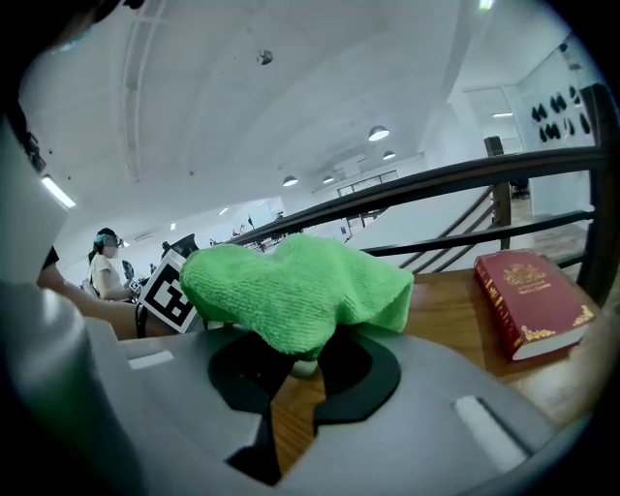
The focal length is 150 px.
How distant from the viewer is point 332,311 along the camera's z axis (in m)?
0.071

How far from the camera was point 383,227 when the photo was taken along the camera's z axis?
1816 millimetres

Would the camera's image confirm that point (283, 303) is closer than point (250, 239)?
Yes

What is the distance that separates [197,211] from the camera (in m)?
3.853

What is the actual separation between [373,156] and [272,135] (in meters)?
3.676

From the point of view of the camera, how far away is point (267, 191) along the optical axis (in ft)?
17.943

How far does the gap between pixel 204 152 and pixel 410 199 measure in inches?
176.69

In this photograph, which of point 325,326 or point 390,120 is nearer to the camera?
point 325,326

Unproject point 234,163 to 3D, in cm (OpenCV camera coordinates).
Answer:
(-237.9, -246.9, 394.9)

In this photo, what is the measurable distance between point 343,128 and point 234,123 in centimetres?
302.1

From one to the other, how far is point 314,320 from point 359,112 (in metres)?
4.805

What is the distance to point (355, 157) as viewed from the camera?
511.4 centimetres

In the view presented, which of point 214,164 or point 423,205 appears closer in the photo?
point 423,205

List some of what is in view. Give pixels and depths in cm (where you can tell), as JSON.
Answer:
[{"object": "person", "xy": [102, 261]}, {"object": "green cloth", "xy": [295, 290], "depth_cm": 7.0}]

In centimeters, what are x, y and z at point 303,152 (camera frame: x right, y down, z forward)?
(-25.4, -317.4, 470.3)

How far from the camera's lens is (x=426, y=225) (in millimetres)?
1501

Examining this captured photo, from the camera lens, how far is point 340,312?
7.5cm

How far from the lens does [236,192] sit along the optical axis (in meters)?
4.547
